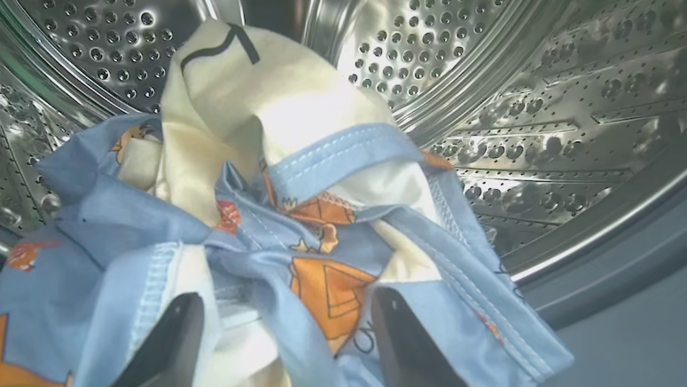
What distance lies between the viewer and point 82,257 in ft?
0.432

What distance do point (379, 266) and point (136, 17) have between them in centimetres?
29.5

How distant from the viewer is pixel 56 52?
311 mm

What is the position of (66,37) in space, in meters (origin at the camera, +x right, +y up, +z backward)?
(-0.211, 0.119, -0.313)

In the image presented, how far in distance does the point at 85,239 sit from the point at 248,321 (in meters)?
0.067

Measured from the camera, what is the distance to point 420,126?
1.422ft

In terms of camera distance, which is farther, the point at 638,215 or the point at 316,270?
the point at 638,215

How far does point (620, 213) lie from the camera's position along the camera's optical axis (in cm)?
19.3

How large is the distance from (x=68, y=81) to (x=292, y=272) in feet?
0.987

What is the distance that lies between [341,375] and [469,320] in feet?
0.156

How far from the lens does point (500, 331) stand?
0.143 metres

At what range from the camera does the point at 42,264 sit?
0.411ft

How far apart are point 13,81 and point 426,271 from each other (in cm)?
31.1

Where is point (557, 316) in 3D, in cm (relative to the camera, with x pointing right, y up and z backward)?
(8.6, -5.0, -18.1)

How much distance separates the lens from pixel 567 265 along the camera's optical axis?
19.5cm

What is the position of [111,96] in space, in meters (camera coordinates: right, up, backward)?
(-0.187, 0.079, -0.335)

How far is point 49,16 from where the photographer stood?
0.302m

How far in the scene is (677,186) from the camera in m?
0.179

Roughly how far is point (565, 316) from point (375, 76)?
284 millimetres
